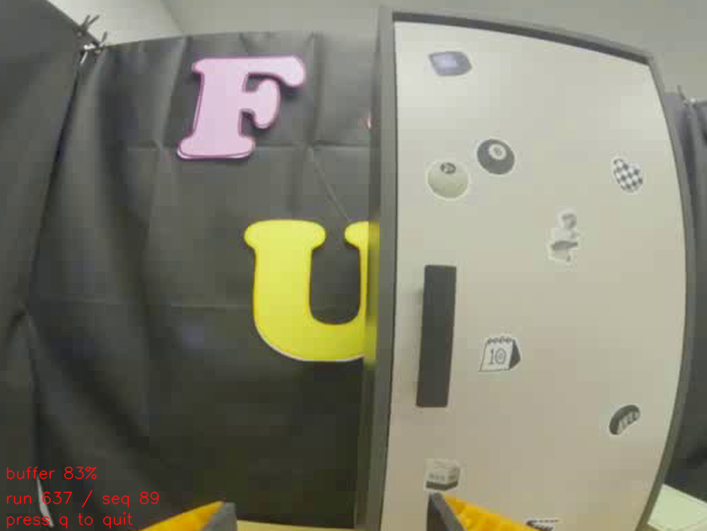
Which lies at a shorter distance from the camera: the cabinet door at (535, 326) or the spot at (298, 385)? The cabinet door at (535, 326).
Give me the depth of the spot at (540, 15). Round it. 183cm.
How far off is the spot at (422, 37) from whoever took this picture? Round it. 45cm.
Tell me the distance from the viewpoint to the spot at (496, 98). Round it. 44cm.
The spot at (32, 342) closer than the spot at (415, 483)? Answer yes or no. No.
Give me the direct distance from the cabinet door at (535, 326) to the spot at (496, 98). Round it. 28cm.
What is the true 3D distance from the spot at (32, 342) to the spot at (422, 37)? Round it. 98cm.
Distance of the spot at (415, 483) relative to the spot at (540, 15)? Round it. 247cm.
